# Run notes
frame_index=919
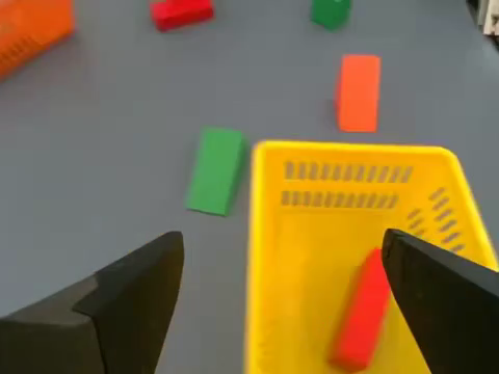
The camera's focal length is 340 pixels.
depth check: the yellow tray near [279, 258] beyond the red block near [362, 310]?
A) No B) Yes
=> B
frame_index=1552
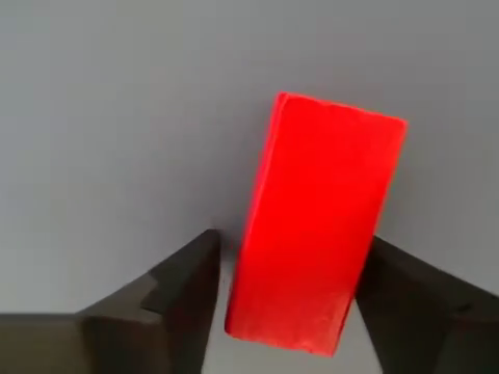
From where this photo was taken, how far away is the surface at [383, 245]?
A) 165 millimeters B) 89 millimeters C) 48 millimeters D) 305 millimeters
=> B
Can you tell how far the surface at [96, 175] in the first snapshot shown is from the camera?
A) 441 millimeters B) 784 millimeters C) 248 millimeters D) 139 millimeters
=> C
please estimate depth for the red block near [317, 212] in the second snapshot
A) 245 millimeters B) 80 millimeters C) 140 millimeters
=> B
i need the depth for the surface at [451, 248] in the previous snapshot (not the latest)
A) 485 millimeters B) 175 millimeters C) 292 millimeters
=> B
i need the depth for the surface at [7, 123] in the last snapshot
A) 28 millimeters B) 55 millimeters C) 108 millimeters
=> C
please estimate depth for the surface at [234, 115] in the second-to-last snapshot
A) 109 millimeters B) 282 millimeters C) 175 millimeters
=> B
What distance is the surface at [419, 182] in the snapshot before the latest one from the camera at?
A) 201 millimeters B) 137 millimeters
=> A
